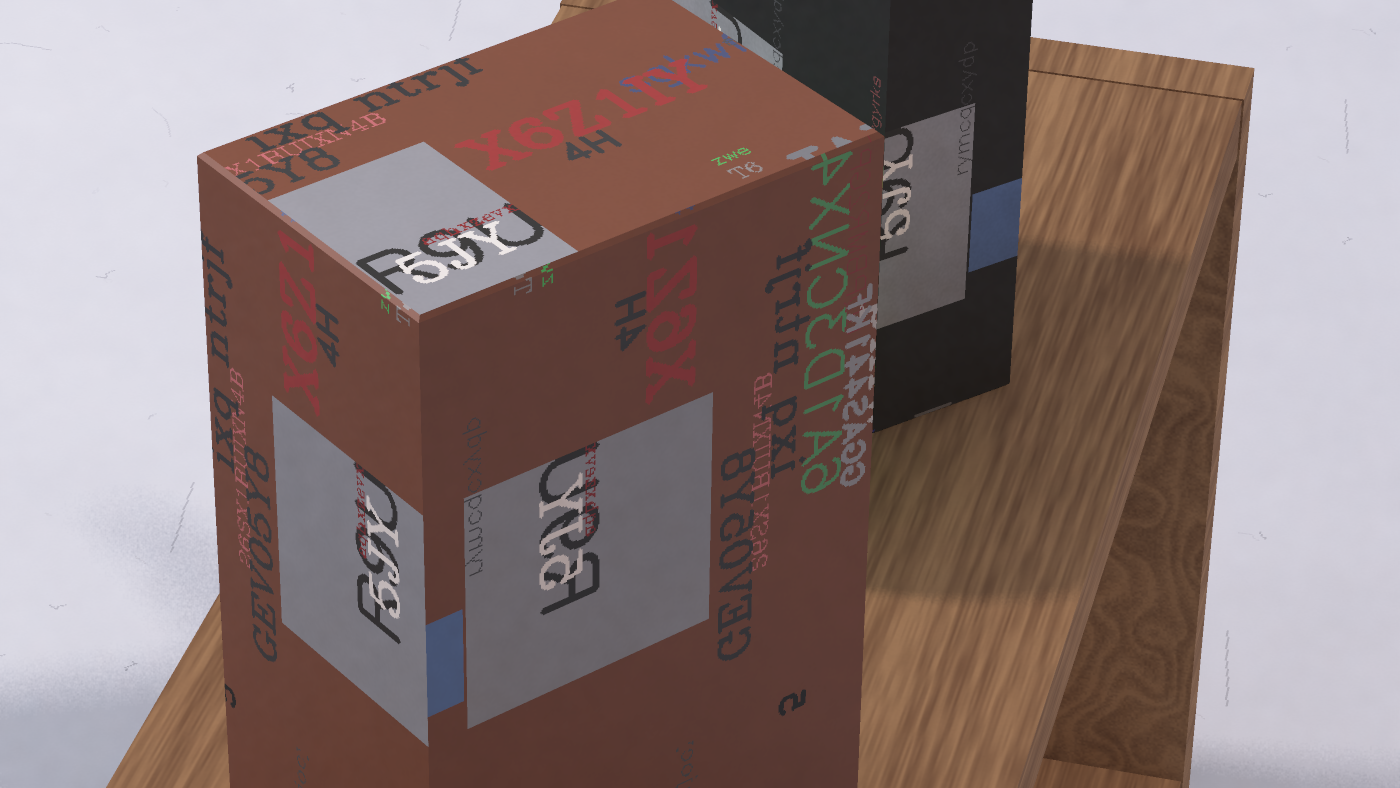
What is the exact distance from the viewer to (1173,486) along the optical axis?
1188mm

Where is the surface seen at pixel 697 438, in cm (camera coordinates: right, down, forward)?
(0.0, 0.7, 78.1)

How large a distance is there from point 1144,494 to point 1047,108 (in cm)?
12.1

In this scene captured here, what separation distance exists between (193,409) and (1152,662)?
0.33 metres

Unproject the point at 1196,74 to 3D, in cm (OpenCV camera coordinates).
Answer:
(11.8, -7.6, 113.2)

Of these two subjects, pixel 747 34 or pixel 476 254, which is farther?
pixel 747 34

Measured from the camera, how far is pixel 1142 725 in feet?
4.04

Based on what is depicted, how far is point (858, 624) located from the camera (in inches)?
32.71

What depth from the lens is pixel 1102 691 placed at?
4.030ft

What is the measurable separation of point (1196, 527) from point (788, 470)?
409 millimetres

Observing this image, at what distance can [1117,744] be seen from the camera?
4.057ft

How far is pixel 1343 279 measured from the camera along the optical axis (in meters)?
1.47

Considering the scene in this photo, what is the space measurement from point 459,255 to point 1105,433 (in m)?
0.29

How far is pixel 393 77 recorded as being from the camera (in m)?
1.56

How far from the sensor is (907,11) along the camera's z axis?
95.0 cm

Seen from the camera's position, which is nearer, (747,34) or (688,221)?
(688,221)

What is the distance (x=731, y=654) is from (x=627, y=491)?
0.161ft

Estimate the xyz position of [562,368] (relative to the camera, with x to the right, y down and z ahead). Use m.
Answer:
(-0.022, -0.004, 0.753)

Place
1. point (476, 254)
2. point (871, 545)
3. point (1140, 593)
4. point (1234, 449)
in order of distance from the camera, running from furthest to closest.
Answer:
point (1234, 449), point (1140, 593), point (871, 545), point (476, 254)

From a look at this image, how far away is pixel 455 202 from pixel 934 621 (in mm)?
226

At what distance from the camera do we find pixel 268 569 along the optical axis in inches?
31.46

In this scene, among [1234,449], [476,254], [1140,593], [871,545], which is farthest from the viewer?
[1234,449]
